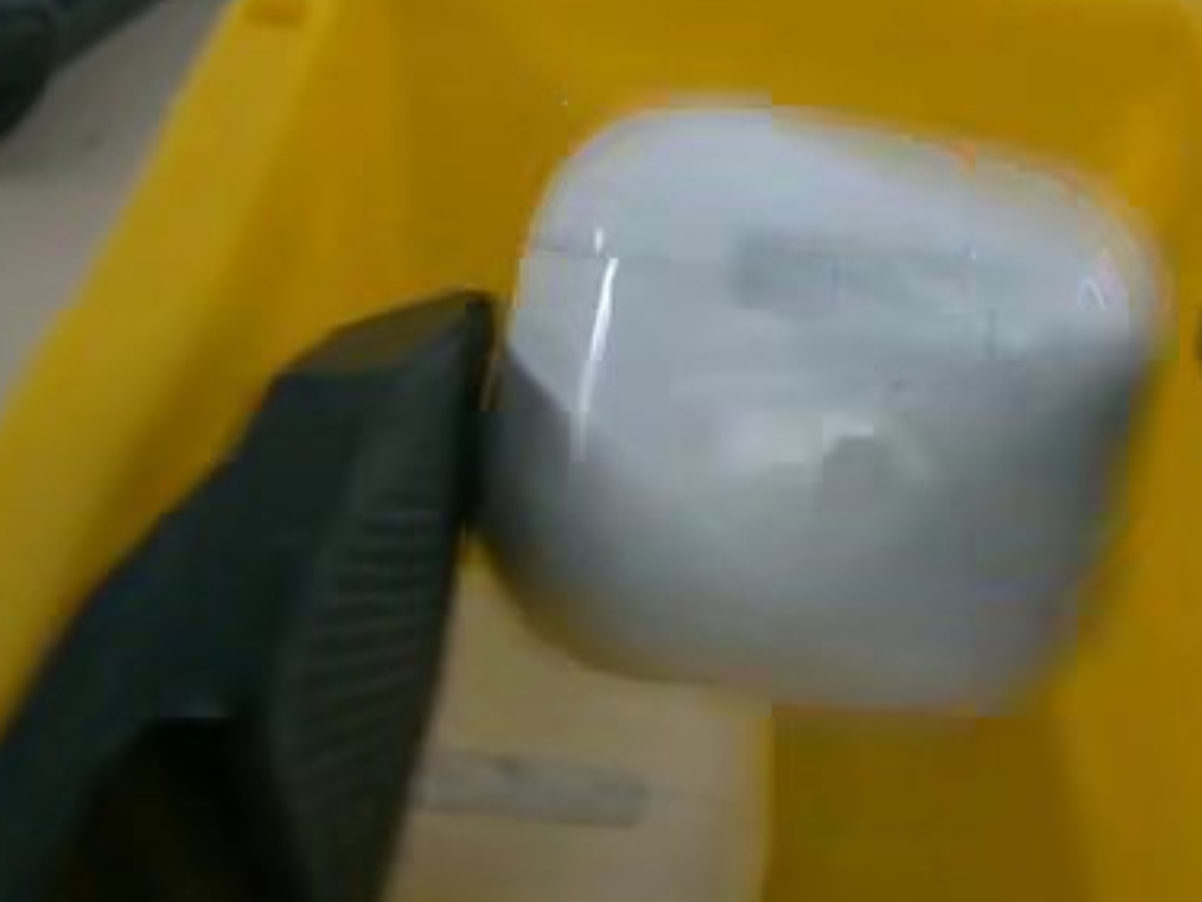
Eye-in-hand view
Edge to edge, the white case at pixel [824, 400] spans 4.7 centimetres.
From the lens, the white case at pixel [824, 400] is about 8.8 centimetres away.
